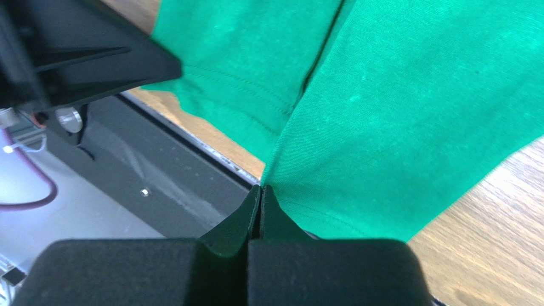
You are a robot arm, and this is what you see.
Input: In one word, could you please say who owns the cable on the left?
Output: Unknown
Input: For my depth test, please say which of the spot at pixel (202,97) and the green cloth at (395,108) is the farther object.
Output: The spot at pixel (202,97).
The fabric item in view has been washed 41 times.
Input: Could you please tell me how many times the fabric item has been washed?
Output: The fabric item has been washed 41 times.
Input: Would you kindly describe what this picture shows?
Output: Black gripper parts are seen close up over a bright green cloth on a wood-grain surface, with a dark grey strip and a purple cable off to the left.
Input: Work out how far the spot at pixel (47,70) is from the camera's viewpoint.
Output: 14.7 cm.
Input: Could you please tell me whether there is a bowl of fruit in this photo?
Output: No, there isn't.
